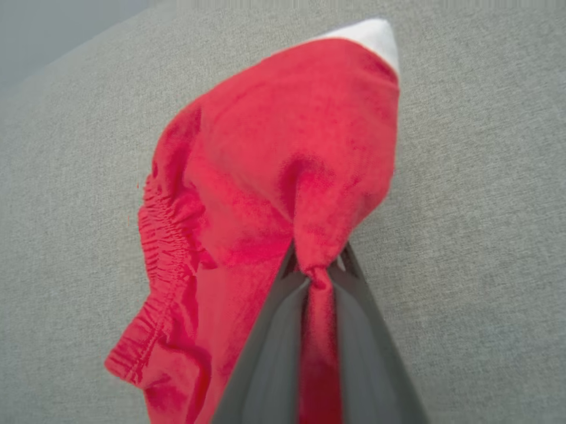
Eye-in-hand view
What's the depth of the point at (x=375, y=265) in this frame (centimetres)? 16.3 cm
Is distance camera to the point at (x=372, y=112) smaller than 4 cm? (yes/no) No
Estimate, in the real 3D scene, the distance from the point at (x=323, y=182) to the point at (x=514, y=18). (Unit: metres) 0.204 m
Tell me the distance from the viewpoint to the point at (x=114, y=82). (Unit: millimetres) 290 mm
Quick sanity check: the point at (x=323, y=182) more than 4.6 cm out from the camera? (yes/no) Yes
